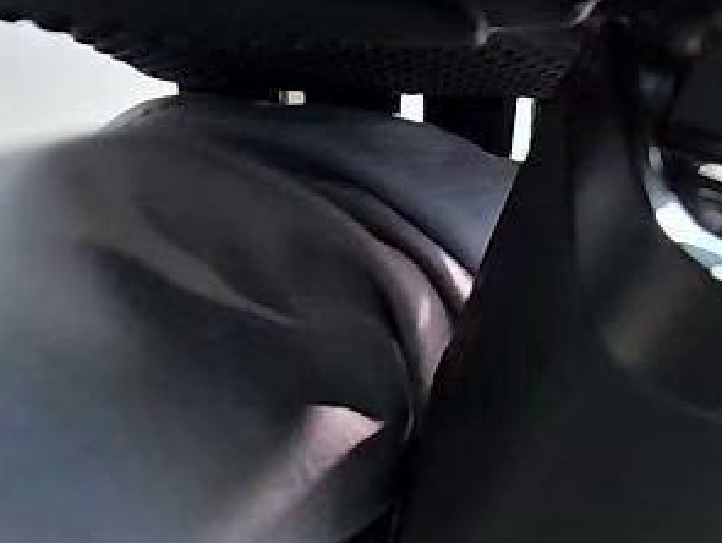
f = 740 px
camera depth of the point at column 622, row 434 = 6 cm
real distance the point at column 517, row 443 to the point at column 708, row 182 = 3 cm
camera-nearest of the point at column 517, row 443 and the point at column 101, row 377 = the point at column 517, row 443
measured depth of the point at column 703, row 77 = 6 cm
